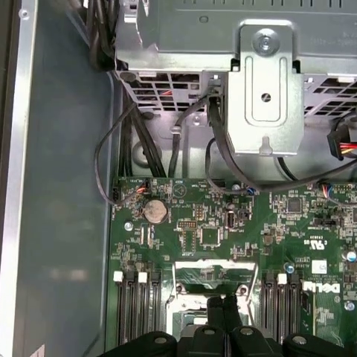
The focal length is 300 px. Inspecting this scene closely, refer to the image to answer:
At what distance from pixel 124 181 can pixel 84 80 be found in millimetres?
95

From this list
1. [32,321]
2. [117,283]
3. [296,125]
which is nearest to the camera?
[32,321]

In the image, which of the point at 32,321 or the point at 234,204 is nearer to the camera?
the point at 32,321

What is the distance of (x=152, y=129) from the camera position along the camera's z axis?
288 mm

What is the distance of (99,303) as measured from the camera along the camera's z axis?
0.247 meters

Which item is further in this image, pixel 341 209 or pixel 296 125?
pixel 341 209

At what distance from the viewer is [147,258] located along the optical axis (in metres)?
0.260

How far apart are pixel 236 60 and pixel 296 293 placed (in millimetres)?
193

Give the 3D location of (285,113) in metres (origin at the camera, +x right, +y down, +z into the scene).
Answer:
(0.067, -0.041, 0.181)

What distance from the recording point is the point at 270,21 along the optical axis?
7.36 inches

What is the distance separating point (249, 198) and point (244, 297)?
8.5cm

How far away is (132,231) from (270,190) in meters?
0.125

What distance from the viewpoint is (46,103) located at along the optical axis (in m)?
0.155

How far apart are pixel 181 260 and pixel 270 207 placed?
0.092 m

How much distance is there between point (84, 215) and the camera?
215 mm

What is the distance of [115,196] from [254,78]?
0.148m

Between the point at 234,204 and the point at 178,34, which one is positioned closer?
the point at 178,34

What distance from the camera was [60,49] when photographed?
0.169 m

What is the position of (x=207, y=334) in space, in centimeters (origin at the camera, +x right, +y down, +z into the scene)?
(1.0, 5.5, 10.1)

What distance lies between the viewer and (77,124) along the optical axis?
0.646 feet

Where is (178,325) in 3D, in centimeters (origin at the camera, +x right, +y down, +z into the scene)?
(0.0, 12.6, 25.0)

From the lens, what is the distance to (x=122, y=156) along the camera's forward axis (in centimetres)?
28.1

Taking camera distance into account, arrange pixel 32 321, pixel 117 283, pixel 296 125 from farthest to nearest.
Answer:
pixel 117 283 > pixel 296 125 > pixel 32 321
